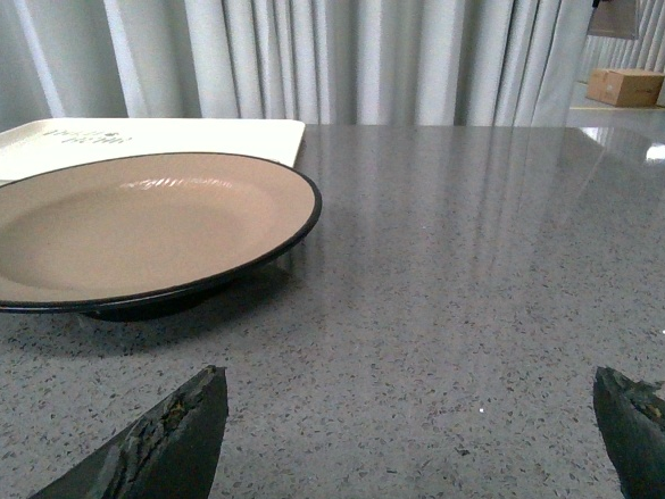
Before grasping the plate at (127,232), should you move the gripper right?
Nope.
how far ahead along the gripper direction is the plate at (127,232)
0.202 m.
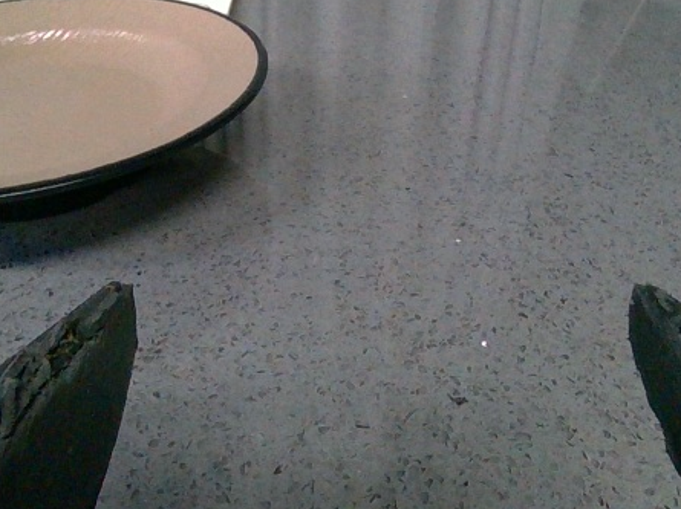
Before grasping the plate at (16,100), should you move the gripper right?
Nope.
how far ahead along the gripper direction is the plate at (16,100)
0.206 m.
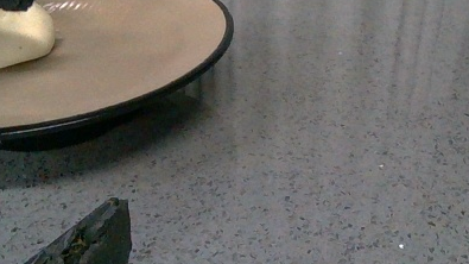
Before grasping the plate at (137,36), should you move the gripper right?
Nope.
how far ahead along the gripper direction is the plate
0.234 m.
